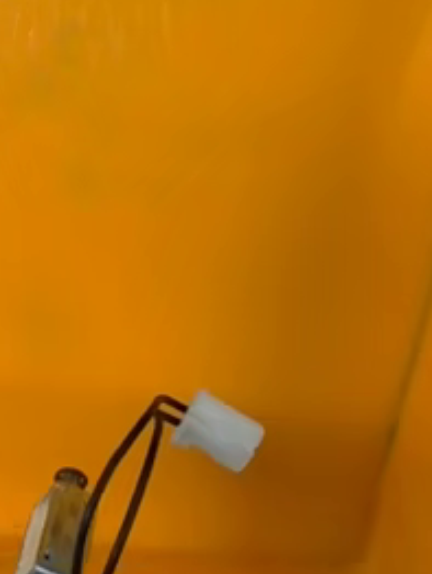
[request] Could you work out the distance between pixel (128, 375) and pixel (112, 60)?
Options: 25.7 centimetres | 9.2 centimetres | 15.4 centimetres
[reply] 9.2 centimetres
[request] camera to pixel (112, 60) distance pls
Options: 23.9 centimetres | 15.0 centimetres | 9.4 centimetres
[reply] 23.9 centimetres
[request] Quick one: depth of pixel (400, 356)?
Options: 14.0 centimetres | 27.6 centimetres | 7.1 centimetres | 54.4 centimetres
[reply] 27.6 centimetres
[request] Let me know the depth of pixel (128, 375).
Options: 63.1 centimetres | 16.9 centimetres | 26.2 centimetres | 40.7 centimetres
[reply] 26.2 centimetres
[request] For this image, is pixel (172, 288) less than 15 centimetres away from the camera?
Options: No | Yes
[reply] No
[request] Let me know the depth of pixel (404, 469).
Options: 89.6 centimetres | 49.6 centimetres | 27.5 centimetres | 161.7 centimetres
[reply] 27.5 centimetres
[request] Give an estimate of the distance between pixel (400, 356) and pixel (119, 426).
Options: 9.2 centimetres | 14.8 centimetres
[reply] 9.2 centimetres
